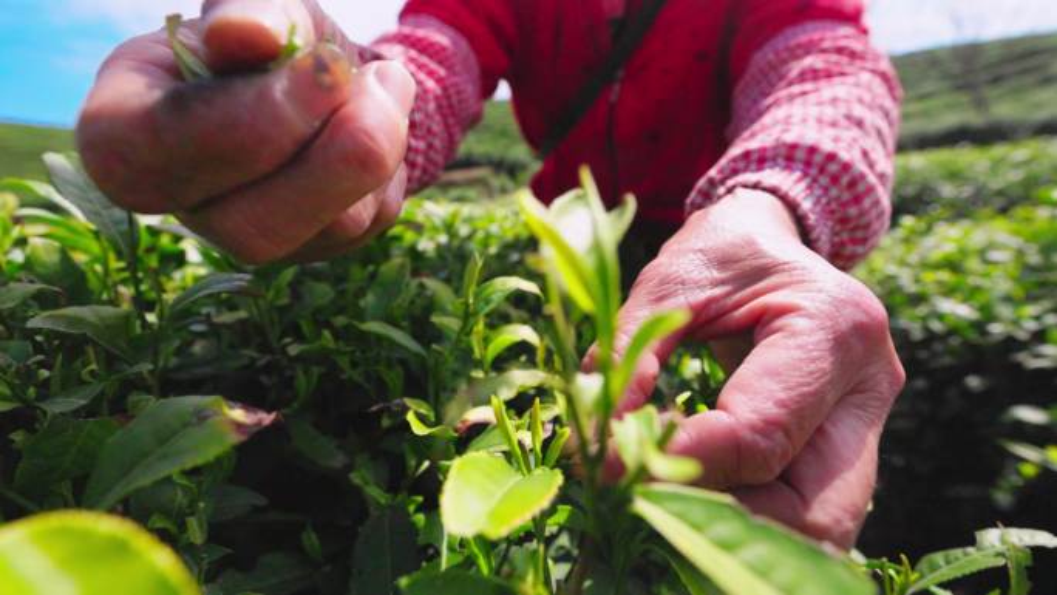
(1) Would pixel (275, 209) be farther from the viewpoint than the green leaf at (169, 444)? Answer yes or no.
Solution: yes
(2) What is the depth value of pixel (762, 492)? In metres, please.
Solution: ~0.363 m
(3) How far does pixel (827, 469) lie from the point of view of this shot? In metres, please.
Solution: ~0.368 m
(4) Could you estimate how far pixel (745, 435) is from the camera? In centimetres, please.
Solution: ~34.8 cm
